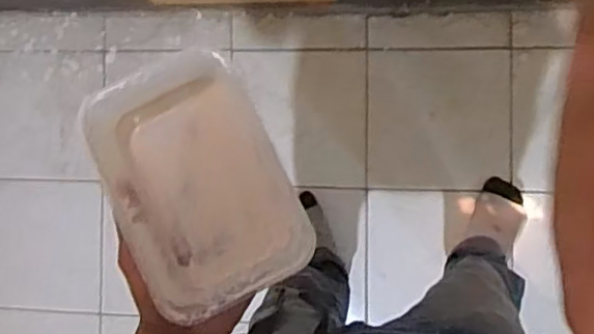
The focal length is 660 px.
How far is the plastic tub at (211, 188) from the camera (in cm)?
46.9
